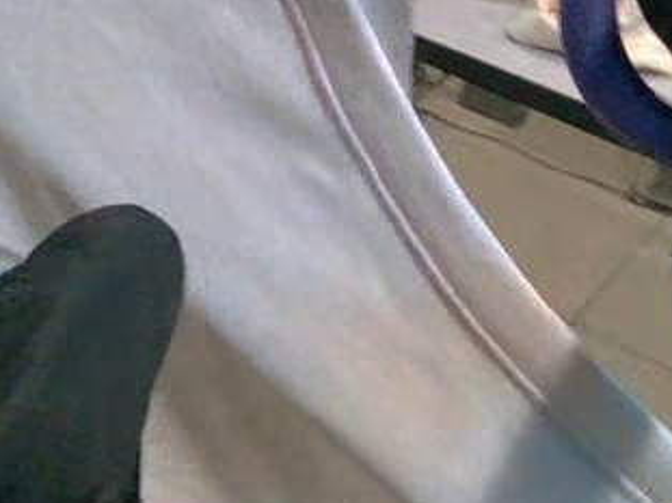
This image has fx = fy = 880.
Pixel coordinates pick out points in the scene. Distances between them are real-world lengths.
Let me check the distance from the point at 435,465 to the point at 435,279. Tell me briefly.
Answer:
About 32 millimetres, straight-line.
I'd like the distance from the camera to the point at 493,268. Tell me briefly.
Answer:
Somewhere near 144 millimetres.
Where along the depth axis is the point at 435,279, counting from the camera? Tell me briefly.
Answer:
147 millimetres from the camera.
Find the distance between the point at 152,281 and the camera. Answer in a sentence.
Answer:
It's 96 millimetres away.
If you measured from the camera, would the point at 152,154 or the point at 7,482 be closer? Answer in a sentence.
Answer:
The point at 7,482 sits closer.
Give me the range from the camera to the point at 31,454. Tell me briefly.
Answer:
66 millimetres.
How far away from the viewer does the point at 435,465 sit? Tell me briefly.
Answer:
About 150 millimetres from the camera.
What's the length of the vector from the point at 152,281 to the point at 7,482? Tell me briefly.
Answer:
Around 35 millimetres, point to point.
